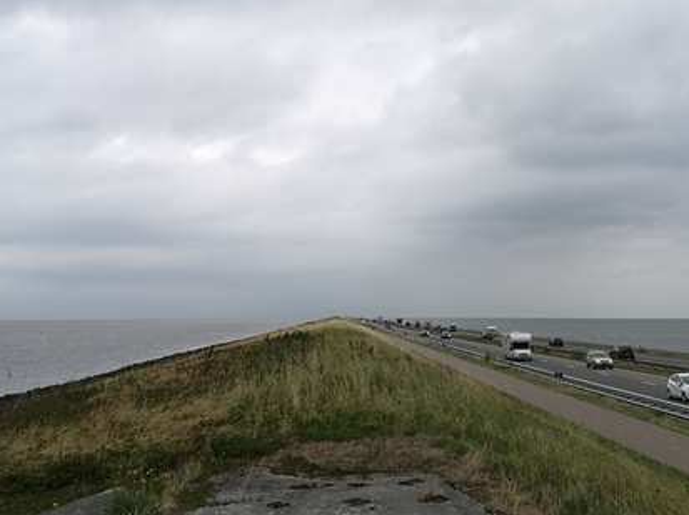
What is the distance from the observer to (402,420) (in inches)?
1006

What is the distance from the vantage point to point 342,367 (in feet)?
136

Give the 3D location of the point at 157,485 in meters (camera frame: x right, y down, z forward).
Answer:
(-4.04, 4.94, 19.06)

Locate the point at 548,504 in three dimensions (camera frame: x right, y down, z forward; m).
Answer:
(4.07, 4.90, 17.04)

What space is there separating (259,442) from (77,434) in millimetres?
6879

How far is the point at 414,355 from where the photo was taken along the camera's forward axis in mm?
60603

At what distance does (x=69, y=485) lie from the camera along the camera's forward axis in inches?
809

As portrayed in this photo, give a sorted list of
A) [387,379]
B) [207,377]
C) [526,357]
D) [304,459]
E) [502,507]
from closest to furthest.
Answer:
1. [502,507]
2. [304,459]
3. [387,379]
4. [207,377]
5. [526,357]

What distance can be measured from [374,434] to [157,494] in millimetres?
7601

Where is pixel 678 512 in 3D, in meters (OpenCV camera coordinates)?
(6.28, 4.78, 15.95)

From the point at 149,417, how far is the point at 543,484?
1523cm

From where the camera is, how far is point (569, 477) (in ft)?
61.2

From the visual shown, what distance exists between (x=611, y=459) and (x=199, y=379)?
26551mm

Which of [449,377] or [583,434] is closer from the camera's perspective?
[583,434]

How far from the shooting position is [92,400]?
3886 cm

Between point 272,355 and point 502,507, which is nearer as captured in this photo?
point 502,507

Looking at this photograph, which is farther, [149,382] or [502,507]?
[149,382]

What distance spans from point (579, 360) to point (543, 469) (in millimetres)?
60741

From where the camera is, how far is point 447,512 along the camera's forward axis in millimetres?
15391

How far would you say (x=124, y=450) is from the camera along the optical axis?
2303 cm

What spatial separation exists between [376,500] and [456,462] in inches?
159

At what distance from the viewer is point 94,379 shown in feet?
218

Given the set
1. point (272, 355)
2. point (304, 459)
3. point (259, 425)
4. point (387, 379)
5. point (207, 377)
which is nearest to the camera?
point (304, 459)
